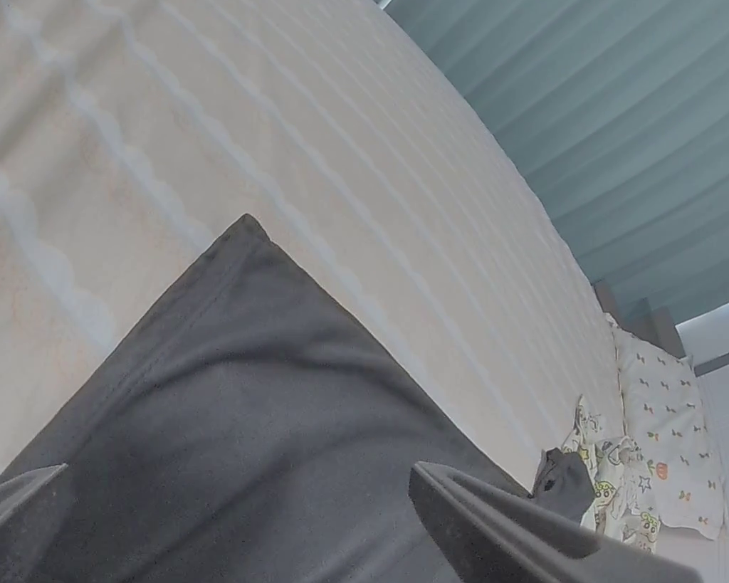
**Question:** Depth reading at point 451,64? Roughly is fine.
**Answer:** Point 451,64 sits about 1294 mm away.

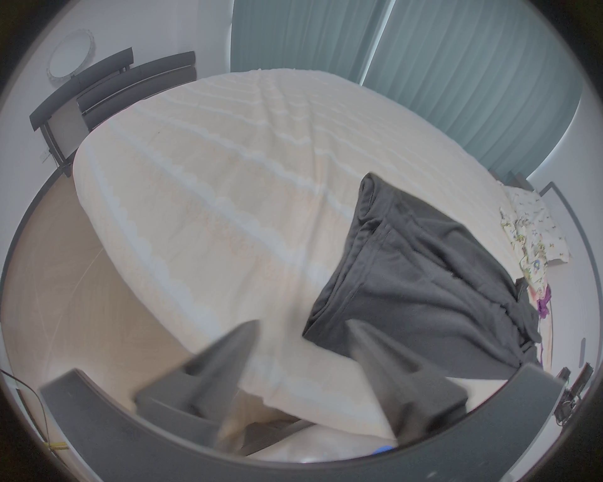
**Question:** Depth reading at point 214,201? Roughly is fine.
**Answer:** Point 214,201 sits about 139 mm away.

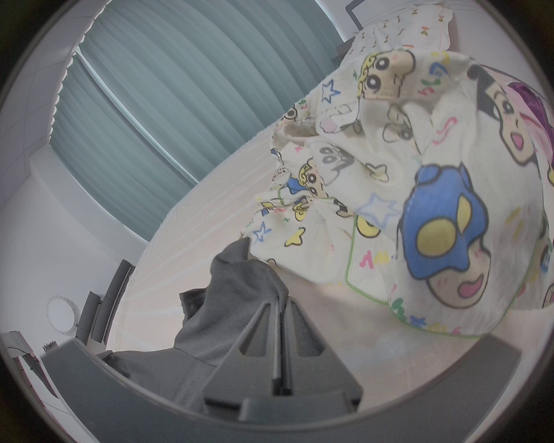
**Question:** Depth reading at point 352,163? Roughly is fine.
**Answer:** Point 352,163 sits about 93 mm away.

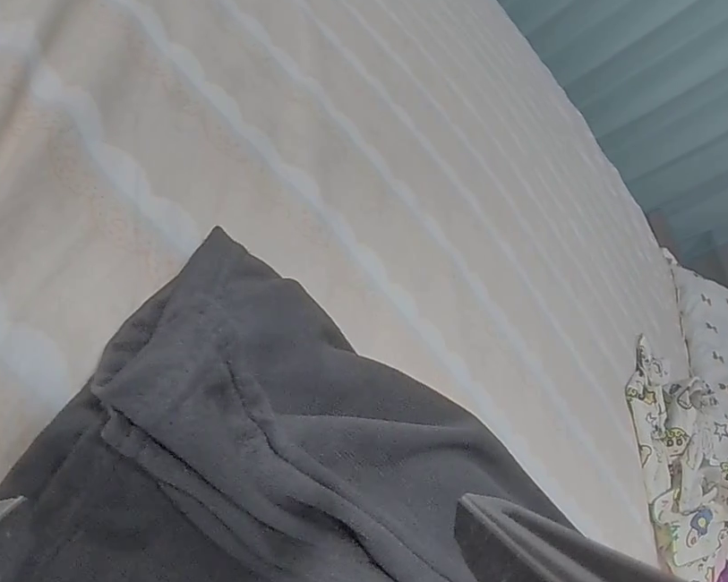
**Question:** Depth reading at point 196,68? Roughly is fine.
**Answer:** Point 196,68 sits about 208 mm away.

